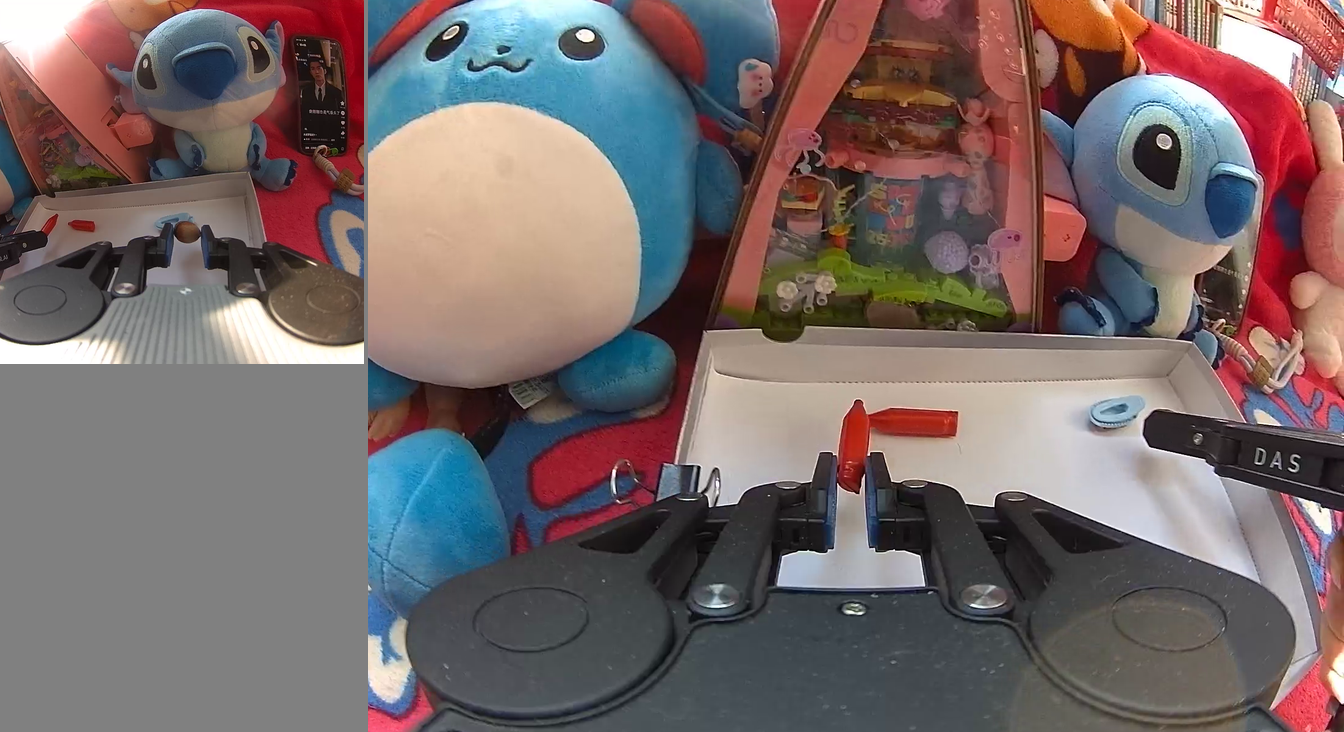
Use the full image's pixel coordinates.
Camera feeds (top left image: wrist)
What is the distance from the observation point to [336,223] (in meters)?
0.159

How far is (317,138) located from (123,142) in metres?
0.247

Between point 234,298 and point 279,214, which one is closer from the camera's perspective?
point 234,298

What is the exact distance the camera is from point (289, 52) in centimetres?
20.4

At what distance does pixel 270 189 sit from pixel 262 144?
49 millimetres

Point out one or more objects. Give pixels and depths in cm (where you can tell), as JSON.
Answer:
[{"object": "light blue clip", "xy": [173, 219]}, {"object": "brown bead", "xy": [188, 231], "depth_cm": 13.9}, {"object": "phone", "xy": [320, 95], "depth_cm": 20.9}, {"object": "red blanket", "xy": [329, 224], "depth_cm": 16.2}, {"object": "Stitch plush", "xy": [208, 93], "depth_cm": 14.9}]

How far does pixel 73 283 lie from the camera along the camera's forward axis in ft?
0.181

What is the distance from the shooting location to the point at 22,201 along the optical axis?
264mm

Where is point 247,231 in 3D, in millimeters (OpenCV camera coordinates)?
(60, 46, 184)

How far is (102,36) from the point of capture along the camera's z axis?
0.705 feet

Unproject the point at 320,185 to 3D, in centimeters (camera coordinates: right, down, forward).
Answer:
(15.6, 0.5, 19.8)

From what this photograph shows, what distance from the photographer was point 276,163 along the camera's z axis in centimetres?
20.2

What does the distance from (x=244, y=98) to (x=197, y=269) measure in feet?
0.498

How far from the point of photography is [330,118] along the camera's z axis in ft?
0.706

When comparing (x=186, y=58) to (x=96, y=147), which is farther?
(x=96, y=147)

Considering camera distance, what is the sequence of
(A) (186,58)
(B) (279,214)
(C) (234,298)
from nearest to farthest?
(C) (234,298) → (A) (186,58) → (B) (279,214)

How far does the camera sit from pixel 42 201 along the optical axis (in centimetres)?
26.4

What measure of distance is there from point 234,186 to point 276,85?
110 millimetres
